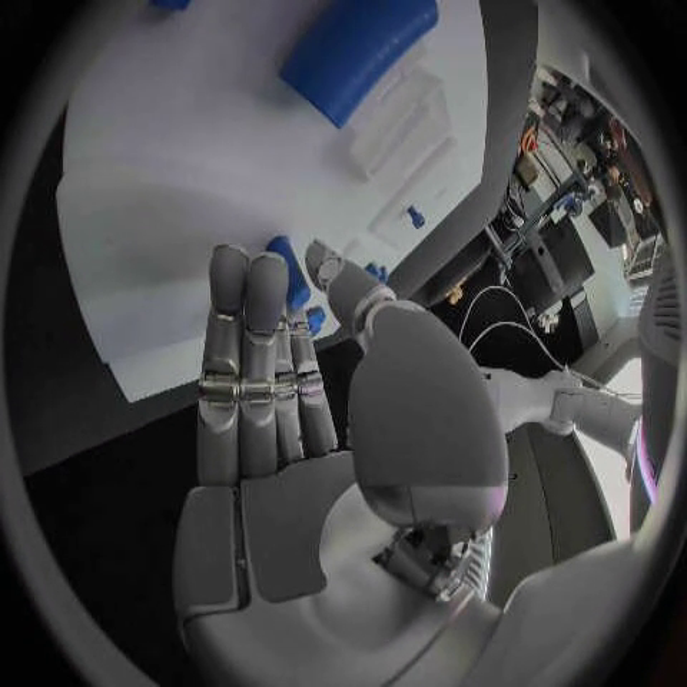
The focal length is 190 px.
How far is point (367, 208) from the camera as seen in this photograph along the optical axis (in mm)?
157

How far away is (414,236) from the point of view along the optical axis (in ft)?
0.864

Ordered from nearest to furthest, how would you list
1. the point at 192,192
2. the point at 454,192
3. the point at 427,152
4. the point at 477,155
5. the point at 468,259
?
1. the point at 192,192
2. the point at 427,152
3. the point at 477,155
4. the point at 454,192
5. the point at 468,259

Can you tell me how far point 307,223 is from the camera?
0.435 feet

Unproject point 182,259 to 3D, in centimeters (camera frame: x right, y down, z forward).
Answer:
(-9.0, -3.8, 8.5)

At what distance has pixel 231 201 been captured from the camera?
8.2 centimetres

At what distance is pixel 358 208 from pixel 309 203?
5.2 centimetres

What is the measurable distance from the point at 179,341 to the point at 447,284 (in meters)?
1.502

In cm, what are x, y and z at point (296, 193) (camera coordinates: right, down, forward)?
(-2.6, -7.6, 10.6)

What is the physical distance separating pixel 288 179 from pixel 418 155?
114 millimetres

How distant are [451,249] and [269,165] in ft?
1.913

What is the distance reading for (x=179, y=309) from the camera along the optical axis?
0.108 m

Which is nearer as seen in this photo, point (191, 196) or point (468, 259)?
point (191, 196)

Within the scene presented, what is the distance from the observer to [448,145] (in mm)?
125

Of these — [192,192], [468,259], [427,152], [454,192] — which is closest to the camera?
[192,192]

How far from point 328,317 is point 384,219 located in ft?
0.578

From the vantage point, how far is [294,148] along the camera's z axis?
8.1cm

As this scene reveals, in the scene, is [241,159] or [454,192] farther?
[454,192]

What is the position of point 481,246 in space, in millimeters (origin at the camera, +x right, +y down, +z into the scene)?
(993, -528, 1042)

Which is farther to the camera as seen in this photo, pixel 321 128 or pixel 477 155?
pixel 477 155

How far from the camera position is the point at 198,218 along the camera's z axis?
7.6 centimetres

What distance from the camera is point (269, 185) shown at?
3.56 inches

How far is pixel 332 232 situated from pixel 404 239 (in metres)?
0.139
